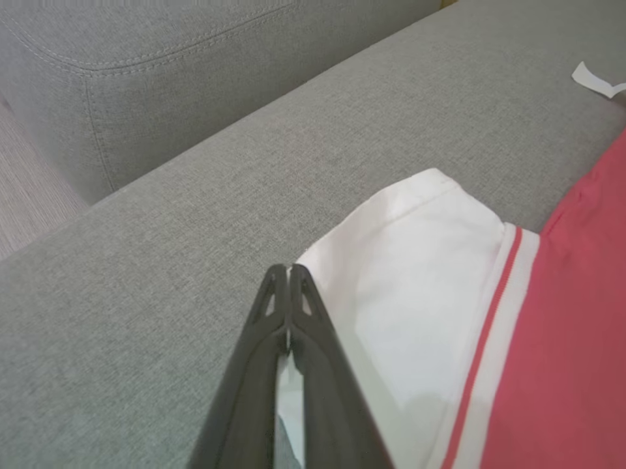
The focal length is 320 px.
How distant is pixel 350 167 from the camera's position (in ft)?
0.61

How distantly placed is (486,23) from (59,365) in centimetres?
38.3

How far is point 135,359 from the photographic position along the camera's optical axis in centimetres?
12.4

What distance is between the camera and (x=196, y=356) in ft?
0.42

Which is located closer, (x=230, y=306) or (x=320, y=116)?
(x=230, y=306)

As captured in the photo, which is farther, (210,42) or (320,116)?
(210,42)

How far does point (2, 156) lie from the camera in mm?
503

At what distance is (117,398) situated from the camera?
0.384 ft

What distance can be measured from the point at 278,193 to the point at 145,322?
91mm

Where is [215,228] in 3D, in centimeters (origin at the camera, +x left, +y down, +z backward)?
(4.9, -0.3, -15.9)

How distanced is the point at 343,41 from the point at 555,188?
251mm

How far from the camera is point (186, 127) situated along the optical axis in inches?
11.18

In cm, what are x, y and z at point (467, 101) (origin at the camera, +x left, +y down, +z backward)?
(-10.5, -9.1, -22.7)

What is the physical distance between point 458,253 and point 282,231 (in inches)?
3.51

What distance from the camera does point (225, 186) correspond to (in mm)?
175

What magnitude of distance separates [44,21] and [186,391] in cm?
29.7

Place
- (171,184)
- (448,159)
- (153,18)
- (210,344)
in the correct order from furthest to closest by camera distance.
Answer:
(153,18), (448,159), (171,184), (210,344)

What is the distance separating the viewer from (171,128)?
27.8 cm

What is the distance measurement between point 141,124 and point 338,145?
7.08 inches

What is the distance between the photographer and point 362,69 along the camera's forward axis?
239 millimetres

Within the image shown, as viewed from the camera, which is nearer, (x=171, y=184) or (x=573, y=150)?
(x=171, y=184)

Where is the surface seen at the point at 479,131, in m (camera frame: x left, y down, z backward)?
(-0.107, -0.067, -0.215)

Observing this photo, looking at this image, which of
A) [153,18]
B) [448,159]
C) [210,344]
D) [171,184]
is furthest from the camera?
[153,18]
